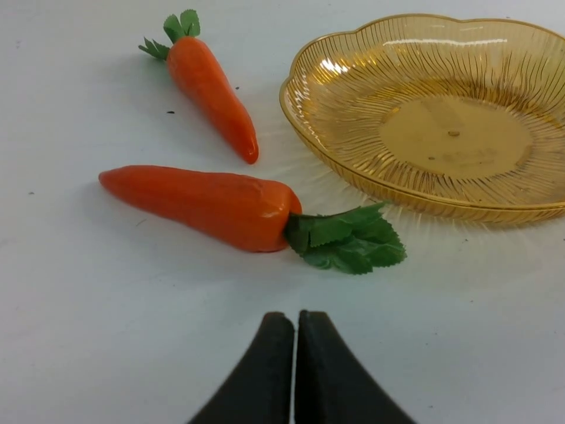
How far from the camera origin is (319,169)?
14.50 inches

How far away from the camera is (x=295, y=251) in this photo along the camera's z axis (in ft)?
1.021

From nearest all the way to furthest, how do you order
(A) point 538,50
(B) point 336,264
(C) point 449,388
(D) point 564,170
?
(C) point 449,388, (B) point 336,264, (D) point 564,170, (A) point 538,50

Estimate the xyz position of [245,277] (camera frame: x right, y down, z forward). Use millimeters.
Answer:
(-21, 37, 297)

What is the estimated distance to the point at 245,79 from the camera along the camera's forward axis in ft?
1.517

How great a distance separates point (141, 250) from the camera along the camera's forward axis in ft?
1.025

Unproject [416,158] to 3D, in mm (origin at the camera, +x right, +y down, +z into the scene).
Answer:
(93, -37, 368)

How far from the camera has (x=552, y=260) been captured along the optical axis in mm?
310

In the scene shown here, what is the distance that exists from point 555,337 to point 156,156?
275 mm

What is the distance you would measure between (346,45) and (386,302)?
21.8 cm

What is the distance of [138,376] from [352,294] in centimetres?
11.7

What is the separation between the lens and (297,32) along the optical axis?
533mm

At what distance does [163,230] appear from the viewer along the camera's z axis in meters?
0.325

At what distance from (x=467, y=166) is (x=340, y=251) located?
13.1cm

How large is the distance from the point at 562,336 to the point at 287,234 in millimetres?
151

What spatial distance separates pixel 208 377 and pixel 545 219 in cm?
21.8

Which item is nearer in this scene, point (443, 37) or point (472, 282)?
point (472, 282)

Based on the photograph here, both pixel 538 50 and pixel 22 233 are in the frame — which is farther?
pixel 538 50

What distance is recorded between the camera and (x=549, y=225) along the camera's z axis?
1.083 ft

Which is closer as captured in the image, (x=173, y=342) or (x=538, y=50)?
(x=173, y=342)

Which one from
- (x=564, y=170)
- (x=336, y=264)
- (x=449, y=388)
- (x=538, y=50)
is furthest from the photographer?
(x=538, y=50)

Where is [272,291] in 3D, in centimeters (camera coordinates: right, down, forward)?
(-0.6, 4.4, 29.0)

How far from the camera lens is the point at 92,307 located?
281 mm
